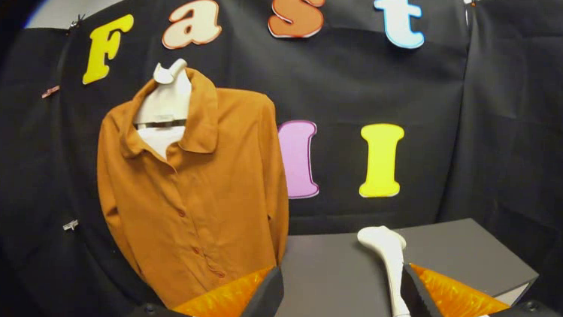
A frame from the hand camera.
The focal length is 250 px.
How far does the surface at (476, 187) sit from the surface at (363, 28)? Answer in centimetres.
84 cm
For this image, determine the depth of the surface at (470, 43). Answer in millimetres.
703 mm
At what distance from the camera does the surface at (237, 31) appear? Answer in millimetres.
759 mm
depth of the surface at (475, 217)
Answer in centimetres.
74 cm
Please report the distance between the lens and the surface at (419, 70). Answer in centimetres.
76 cm
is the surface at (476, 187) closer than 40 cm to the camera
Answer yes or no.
no
